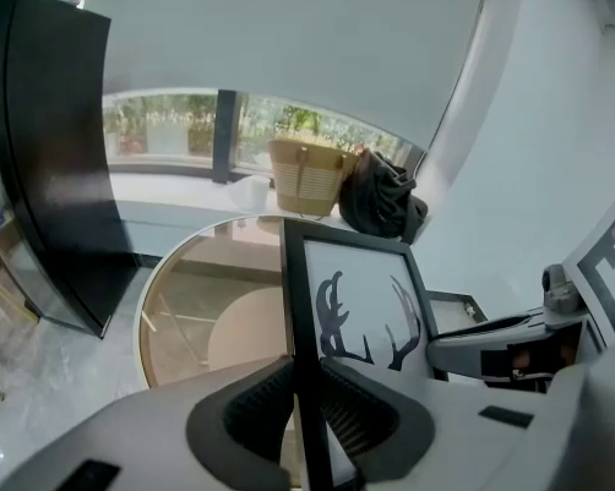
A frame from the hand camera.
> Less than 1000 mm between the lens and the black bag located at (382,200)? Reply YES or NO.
YES
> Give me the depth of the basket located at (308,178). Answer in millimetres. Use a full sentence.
Measured from the camera, the basket located at (308,178) is 651 mm away.
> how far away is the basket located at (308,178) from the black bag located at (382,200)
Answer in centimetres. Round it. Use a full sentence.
The basket located at (308,178) lies at a distance from the black bag located at (382,200) of about 27 cm.
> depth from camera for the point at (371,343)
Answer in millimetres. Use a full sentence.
The point at (371,343) has a depth from the camera of 123 mm.
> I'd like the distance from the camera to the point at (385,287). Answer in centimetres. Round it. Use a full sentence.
The z-distance from the camera to the point at (385,287) is 15 cm.
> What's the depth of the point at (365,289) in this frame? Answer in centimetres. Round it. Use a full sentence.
The distance from the camera to the point at (365,289) is 14 cm.
